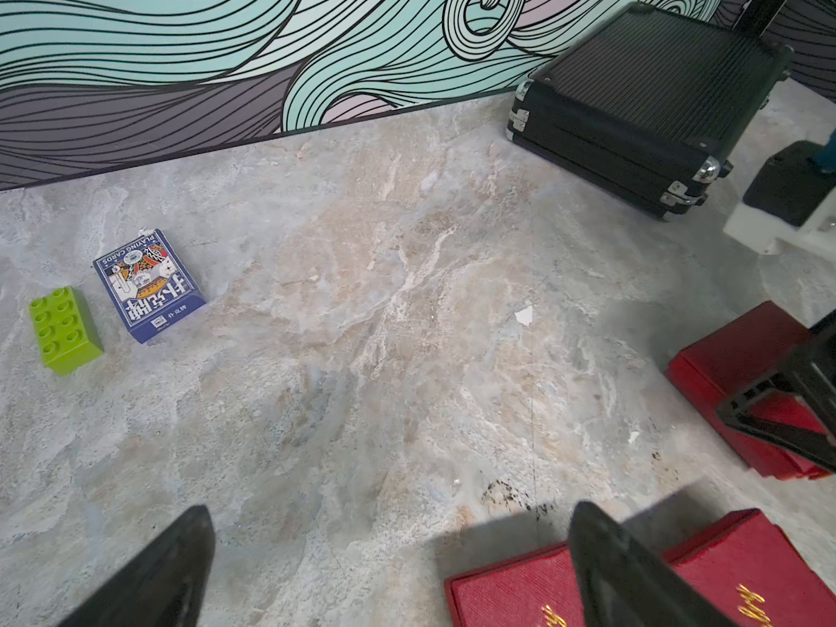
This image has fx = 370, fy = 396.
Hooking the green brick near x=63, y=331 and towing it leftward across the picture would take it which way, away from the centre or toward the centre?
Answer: Away from the centre.
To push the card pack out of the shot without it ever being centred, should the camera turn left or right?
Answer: Right.
